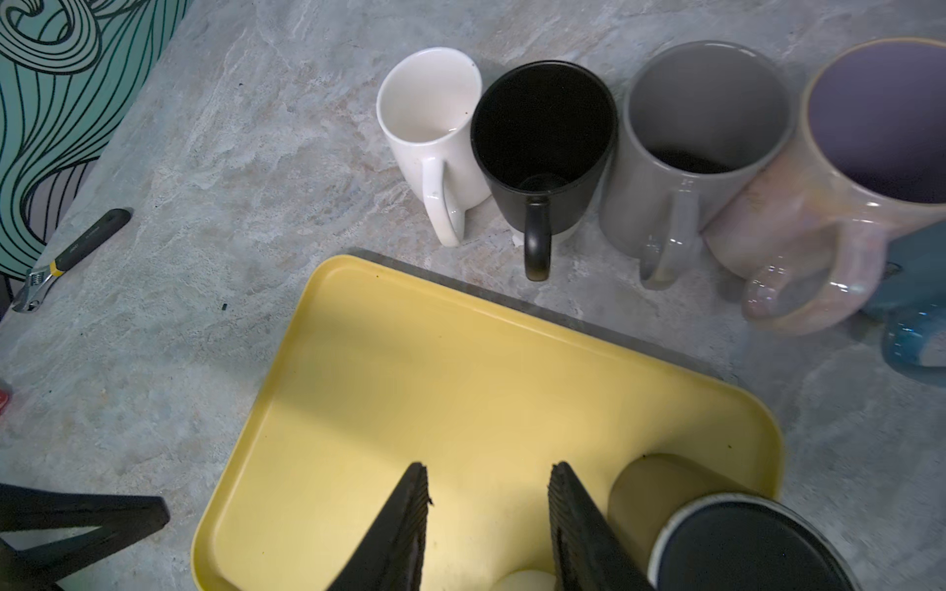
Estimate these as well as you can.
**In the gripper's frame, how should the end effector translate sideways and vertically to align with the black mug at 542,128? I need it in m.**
Go 0.046 m right and 0.077 m up.

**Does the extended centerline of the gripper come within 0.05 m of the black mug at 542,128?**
no

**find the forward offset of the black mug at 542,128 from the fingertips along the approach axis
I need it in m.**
0.211 m from the fingertips.

